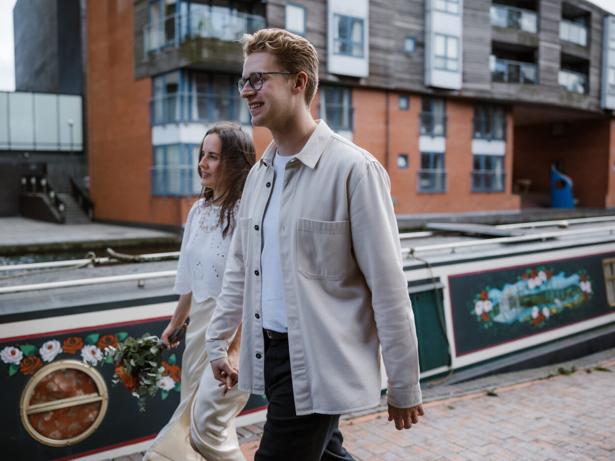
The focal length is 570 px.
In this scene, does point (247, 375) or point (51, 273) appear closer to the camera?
point (247, 375)

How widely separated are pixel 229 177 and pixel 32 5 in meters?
37.2

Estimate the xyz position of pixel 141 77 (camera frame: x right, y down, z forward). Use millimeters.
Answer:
(-5954, -5482, 20334)

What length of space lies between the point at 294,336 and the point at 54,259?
14746 millimetres

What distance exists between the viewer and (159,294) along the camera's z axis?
3.34 meters

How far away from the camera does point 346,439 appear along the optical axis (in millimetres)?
3507

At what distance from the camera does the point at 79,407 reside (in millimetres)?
3008

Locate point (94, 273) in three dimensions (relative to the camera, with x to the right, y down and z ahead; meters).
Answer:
(-1.44, 0.29, 3.82)

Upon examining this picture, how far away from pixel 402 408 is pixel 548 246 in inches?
180

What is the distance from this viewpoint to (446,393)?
14.6 feet

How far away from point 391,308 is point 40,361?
2.13 m

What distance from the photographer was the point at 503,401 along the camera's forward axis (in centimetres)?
430

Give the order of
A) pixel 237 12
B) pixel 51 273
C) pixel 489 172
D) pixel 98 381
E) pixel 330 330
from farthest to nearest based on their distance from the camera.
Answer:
pixel 489 172 > pixel 237 12 > pixel 51 273 > pixel 98 381 > pixel 330 330

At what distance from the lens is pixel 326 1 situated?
20365 mm

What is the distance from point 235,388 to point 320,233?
37.9 inches

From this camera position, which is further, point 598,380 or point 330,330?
point 598,380

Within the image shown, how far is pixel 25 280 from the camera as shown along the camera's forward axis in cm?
369

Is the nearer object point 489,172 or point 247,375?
point 247,375

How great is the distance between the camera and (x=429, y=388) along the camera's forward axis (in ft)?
15.1

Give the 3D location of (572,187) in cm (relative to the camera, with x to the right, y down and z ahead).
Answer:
(1500, -246, 3260)

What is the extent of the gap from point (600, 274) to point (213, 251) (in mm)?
5367

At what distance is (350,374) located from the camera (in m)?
1.63

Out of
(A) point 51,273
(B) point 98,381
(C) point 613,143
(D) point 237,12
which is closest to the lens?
(B) point 98,381
